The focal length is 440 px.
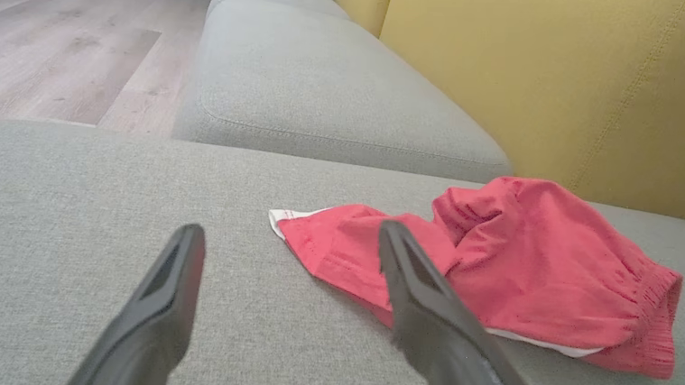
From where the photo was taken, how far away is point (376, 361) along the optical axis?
0.255m

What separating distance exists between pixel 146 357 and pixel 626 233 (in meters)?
0.564

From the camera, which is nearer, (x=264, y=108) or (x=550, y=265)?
(x=550, y=265)

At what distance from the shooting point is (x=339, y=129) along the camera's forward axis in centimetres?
67.6

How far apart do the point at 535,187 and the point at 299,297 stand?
18.1cm

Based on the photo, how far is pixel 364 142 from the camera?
0.679 m

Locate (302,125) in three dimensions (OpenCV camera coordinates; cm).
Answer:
(-6.0, -9.9, 65.6)

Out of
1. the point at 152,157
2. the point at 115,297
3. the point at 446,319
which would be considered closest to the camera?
the point at 446,319

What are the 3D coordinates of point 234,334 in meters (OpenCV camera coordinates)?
(-0.061, 0.080, 0.243)

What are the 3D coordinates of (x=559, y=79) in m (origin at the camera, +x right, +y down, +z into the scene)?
(0.358, -0.188, 0.778)

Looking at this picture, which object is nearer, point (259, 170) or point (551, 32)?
point (259, 170)

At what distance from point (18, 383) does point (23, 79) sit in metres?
1.509

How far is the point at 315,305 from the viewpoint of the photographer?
0.911 feet

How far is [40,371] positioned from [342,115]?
56.4cm

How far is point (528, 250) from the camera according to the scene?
0.981 feet

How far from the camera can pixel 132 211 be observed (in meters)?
0.311

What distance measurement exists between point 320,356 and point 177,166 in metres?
0.231

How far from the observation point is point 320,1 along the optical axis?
1.878 meters

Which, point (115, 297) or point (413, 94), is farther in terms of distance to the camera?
point (413, 94)

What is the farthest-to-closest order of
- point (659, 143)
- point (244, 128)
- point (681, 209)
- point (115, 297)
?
point (681, 209), point (659, 143), point (244, 128), point (115, 297)

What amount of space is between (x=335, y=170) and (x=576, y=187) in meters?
0.473

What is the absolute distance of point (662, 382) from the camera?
0.307 m

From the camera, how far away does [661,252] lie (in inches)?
19.40
